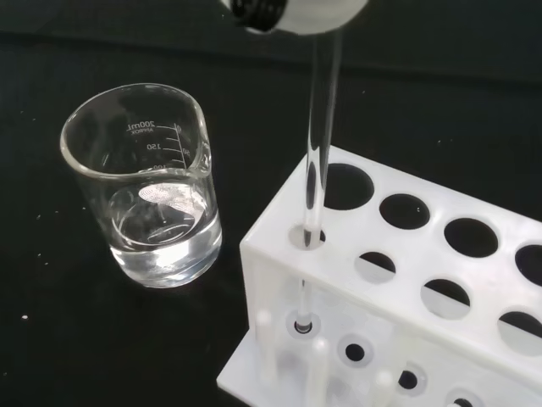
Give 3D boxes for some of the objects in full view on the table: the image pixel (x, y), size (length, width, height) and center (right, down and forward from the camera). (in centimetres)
glass beaker: [140, 154]; [6.5, 6.3, 9.8]; [-6.3, -0.5, 28.4] cm

